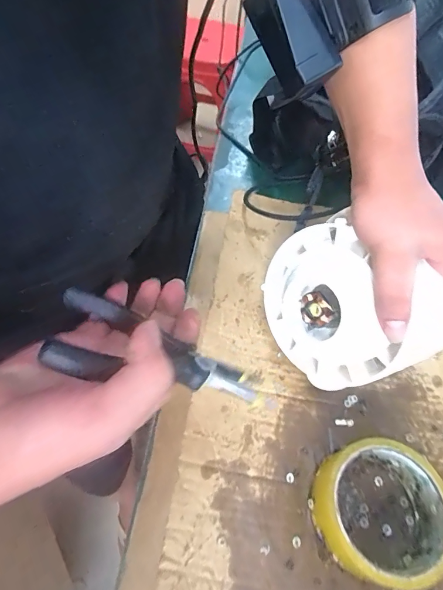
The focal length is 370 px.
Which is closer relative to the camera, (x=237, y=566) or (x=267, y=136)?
(x=237, y=566)

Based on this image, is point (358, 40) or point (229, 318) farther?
point (229, 318)

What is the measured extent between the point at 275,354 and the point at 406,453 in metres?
0.133

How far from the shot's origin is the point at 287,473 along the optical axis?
0.307 metres

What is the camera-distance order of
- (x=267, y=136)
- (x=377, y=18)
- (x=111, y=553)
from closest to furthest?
(x=377, y=18)
(x=267, y=136)
(x=111, y=553)

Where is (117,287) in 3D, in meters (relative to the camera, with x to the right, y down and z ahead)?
(-0.072, -0.005, 0.256)

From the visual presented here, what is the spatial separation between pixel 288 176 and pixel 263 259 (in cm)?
14.3

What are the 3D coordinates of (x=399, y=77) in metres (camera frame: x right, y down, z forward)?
(0.112, -0.137, 0.230)

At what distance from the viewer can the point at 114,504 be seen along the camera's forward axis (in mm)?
993

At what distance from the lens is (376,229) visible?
0.237 m

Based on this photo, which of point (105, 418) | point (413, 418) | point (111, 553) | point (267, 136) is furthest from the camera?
point (111, 553)

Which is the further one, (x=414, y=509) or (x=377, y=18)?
(x=414, y=509)

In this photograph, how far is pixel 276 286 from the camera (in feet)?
1.108

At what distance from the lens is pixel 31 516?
0.647 m

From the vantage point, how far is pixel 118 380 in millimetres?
165

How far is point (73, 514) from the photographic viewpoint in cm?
92.1

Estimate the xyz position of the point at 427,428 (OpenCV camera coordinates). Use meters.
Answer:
(0.184, 0.119, 0.331)

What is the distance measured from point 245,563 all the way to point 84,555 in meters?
0.824

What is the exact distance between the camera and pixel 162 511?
11.54 inches

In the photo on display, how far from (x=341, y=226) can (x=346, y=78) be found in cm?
9.8

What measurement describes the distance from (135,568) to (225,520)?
73 mm

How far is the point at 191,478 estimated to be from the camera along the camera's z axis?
295mm

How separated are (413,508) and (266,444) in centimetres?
12.4
